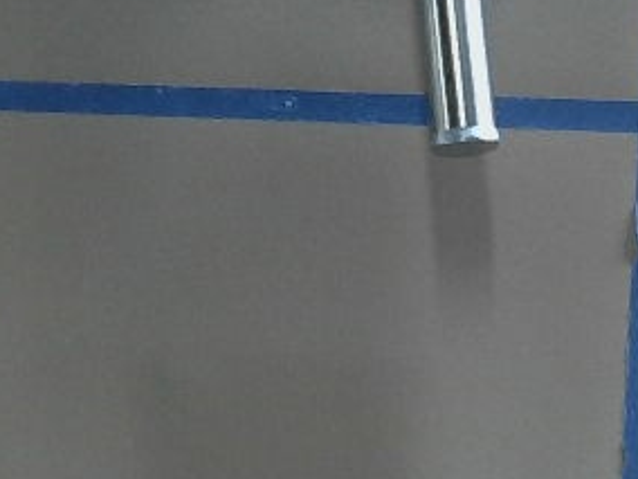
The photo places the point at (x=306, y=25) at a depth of 34.5 centimetres.
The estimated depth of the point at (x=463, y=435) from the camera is 33.2 centimetres.
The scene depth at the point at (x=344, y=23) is 34.3 centimetres.
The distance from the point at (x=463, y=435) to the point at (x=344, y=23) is 13.9 centimetres.
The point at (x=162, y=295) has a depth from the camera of 35.1 centimetres.
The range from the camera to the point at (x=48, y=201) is 35.9 centimetres.
